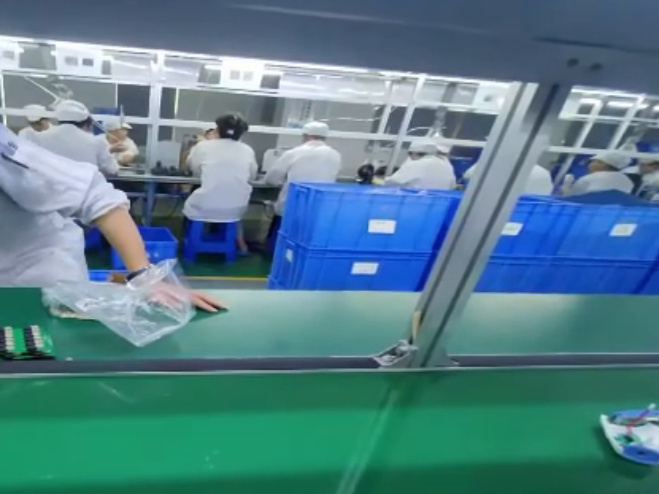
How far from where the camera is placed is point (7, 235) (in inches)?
35.25

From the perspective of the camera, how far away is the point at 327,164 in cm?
363.9

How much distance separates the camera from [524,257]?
2.489m

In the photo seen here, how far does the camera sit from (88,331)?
70.5 centimetres

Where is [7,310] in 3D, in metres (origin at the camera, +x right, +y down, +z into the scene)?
(-0.501, 0.120, 0.676)

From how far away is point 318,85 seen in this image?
183.86 inches

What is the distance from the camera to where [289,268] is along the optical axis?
2.195 m

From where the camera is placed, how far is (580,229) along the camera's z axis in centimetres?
260.8

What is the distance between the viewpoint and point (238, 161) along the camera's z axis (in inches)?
130.07

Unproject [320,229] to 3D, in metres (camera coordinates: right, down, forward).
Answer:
(-0.046, -0.082, 2.037)

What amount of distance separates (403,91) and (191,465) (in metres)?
4.243

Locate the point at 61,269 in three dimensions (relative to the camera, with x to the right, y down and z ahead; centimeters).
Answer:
(-61.5, 5.5, 105.4)

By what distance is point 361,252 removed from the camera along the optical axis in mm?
2125
